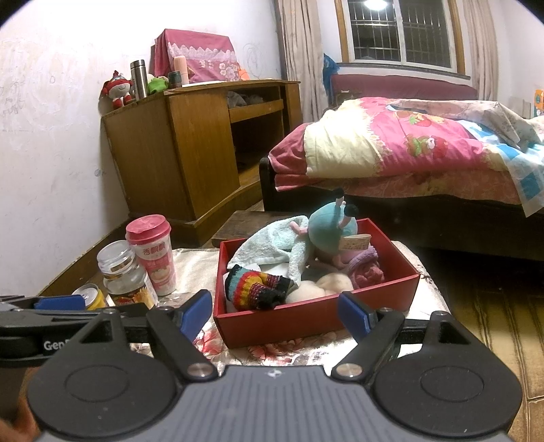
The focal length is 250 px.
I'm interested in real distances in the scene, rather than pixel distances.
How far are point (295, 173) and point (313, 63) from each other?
2.431m

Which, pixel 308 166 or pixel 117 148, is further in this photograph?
pixel 117 148

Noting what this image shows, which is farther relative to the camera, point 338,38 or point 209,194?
point 338,38

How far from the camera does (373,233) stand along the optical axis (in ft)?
1.456

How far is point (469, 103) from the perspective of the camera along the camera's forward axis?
1.600 feet

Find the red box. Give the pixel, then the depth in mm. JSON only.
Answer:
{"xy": [316, 319], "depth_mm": 319}

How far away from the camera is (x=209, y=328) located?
366 mm

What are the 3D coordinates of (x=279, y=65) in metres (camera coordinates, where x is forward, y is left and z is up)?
(2.451, -0.056, 1.980)

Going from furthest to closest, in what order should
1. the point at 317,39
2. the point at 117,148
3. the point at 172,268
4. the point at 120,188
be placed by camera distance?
the point at 317,39, the point at 120,188, the point at 117,148, the point at 172,268

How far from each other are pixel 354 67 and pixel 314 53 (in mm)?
487

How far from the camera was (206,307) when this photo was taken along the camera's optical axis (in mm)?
123

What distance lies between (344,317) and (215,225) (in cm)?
99.5

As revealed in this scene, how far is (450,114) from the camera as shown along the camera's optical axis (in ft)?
1.894

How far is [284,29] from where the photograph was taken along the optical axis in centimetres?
213.3

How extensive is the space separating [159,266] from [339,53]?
10.039 feet

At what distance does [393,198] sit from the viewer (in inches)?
22.33

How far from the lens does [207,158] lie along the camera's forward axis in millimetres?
950

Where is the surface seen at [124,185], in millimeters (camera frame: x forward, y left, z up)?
(1031, 708, 240)
